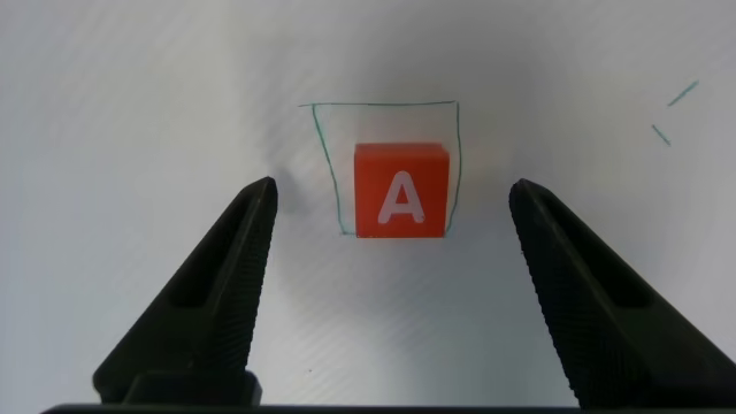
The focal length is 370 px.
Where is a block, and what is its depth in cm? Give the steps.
Location: (403, 170)
Edge pixels: (355, 190), (447, 190)
Size in the image = 447 - 355 = 92 px
Actual size ≈ 2.9 cm
Distance = focal length * actual size / size in the image = 370 * 2.9 / 92 = 11.7 cm
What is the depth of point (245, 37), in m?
0.12
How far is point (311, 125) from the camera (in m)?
0.12
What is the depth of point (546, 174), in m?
0.13
